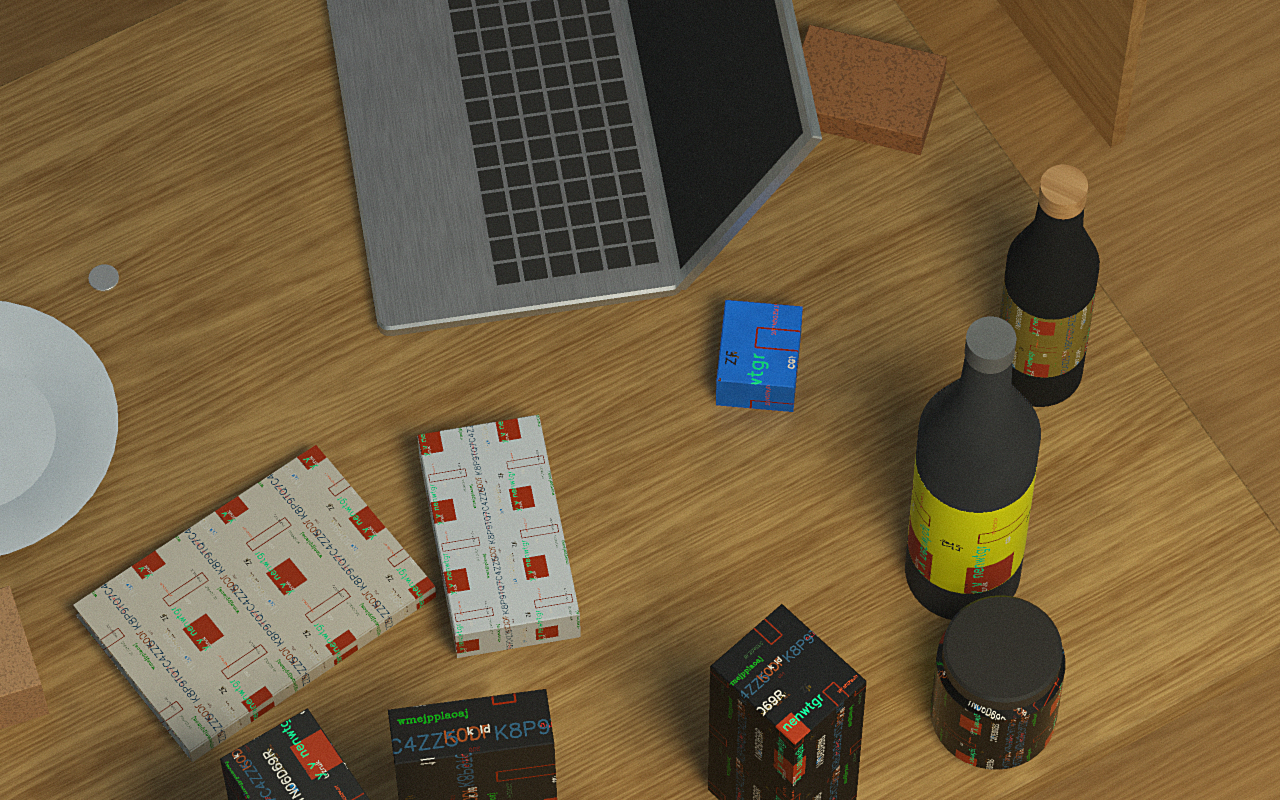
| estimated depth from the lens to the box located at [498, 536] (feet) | 9.7 |
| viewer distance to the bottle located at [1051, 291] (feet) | 9.6 |
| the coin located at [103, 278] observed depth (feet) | 10.2 |
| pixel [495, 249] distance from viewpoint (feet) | 10.2 |
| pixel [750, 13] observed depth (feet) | 10.0 |
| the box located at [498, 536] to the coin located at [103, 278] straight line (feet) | 1.1 |
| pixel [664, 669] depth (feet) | 9.7 |
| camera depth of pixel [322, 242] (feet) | 10.2 |
